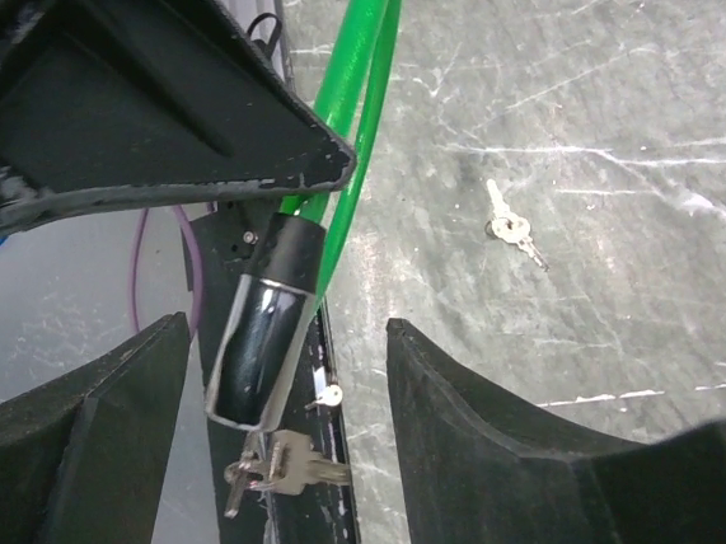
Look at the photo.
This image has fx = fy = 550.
> i need the depth for the spot at pixel x=397, y=472
Tell me briefly.
The camera is 41.7 cm from the spot at pixel x=397, y=472.
> delta depth the spot at pixel x=319, y=179 vs the spot at pixel x=455, y=450? Tell me briefly.
6.5 cm farther.
> Need depth of the spot at pixel x=155, y=141 from the camera. Tell me briefly.
About 11.9 cm from the camera.
> Say which is nearer to the lens: the spot at pixel x=432, y=521 or the spot at pixel x=483, y=19. Tell me briefly.
The spot at pixel x=432, y=521.
> Report the depth value at the spot at pixel x=525, y=224. Tell me briefly.
Close to 40.2 cm.
> Determine the distance from the spot at pixel x=455, y=450 to the spot at pixel x=319, y=179. Tell me briefly.
8.5 cm or so.
> Report the point-to-point distance between the spot at pixel x=432, y=521 and the spot at pixel x=525, y=224. Tell me briefly.
Close to 33.3 cm.
